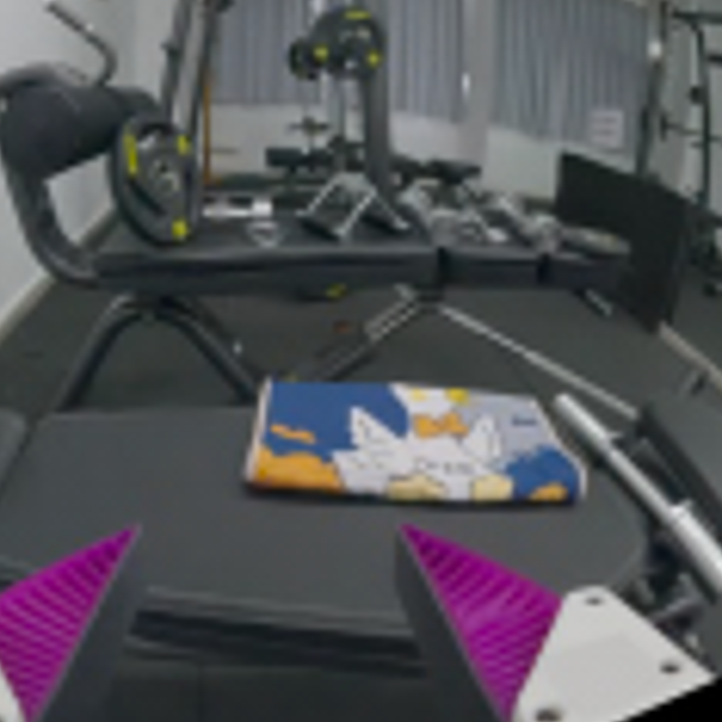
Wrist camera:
Question: How far does the spot at (15, 398) sit from the spot at (576, 564)? (Unit: cm) Digits only.
Answer: 157.3

Question: Find the depth of the spot at (15, 398). (Unit: cm) Digits only.
Answer: 141.0

Question: Please determine how far apart the spot at (669, 138) and the spot at (342, 262) are. (Unit: cm) Digits only.
Answer: 539.0

Question: How far does the camera sit from the spot at (342, 262)? (Unit: cm) Digits only.
Answer: 100.1

